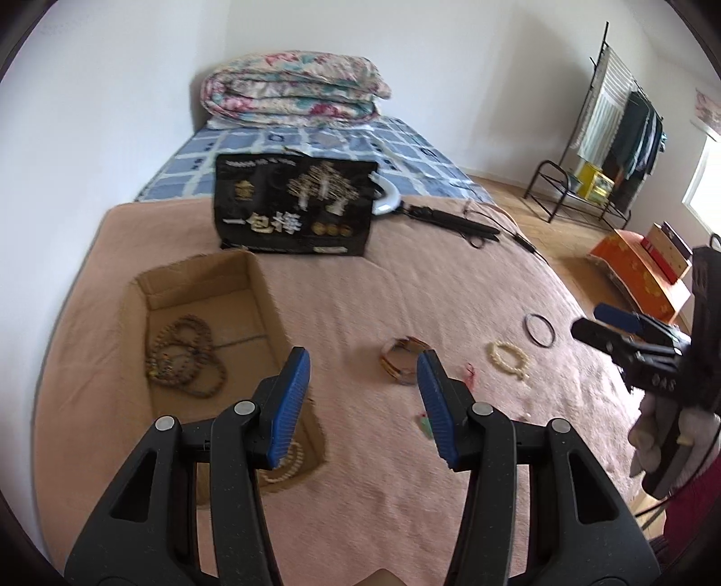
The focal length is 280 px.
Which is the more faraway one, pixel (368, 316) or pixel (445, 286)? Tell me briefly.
Pixel (445, 286).
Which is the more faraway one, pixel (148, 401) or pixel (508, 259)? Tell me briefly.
Pixel (508, 259).
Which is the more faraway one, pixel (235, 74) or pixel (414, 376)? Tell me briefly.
Pixel (235, 74).
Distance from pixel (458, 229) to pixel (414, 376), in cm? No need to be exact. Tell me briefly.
Best guess: 36 cm.
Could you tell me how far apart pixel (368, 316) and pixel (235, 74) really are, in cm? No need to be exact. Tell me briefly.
About 98 cm, straight-line.
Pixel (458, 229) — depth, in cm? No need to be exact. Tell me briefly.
Approximately 55 cm.
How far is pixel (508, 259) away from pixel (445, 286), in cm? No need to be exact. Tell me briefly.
Somewhere around 21 cm.
